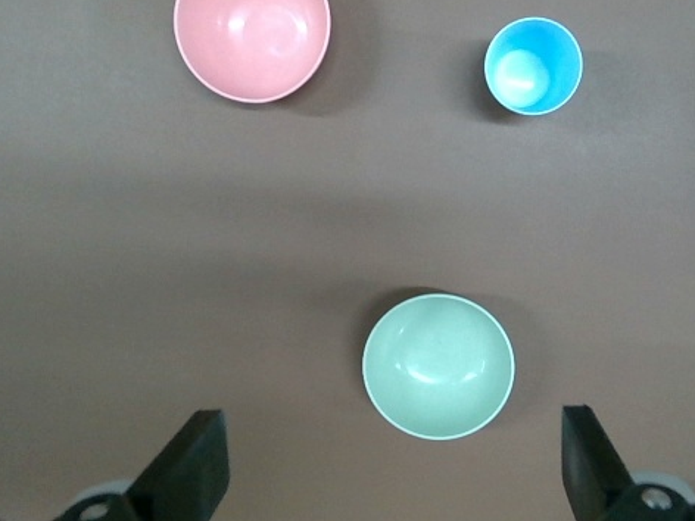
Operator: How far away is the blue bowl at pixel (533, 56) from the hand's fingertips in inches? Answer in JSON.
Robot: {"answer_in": 16.6}
